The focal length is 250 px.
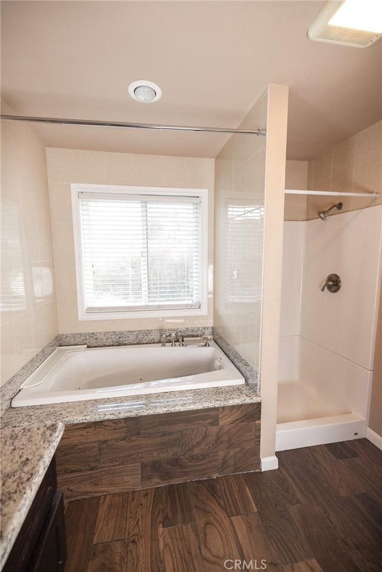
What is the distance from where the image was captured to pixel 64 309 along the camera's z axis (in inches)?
91.4

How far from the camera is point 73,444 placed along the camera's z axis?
4.63 feet

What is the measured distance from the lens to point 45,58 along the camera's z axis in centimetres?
118

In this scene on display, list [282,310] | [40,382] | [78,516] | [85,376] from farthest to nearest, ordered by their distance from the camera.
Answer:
[282,310] > [85,376] > [40,382] > [78,516]

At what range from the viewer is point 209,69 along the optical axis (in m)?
1.27

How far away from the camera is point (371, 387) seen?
187 cm

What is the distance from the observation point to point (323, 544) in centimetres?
122

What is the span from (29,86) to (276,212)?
154 cm

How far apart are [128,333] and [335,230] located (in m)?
2.09

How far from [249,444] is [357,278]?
1.46 m

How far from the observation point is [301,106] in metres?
1.59

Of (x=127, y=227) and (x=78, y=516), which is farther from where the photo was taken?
(x=127, y=227)

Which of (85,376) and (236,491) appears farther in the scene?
(85,376)

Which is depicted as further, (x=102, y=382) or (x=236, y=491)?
(x=102, y=382)

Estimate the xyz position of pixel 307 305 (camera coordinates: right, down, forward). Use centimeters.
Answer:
(118, 20, 252)

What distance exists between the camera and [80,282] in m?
2.32

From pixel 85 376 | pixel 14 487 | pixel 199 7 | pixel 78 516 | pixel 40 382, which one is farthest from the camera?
pixel 85 376

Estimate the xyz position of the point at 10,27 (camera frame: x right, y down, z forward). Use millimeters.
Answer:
(-738, -1056, 1023)

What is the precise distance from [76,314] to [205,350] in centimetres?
125

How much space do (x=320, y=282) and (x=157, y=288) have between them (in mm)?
1560

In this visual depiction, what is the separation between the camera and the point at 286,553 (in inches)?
46.8

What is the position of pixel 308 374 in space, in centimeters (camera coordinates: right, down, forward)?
(118, 89, 251)

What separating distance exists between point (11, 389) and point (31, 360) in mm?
295
